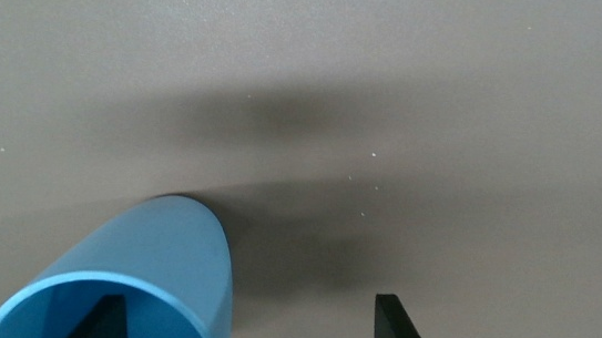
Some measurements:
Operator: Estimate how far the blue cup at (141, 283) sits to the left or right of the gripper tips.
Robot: 1.2 inches left.
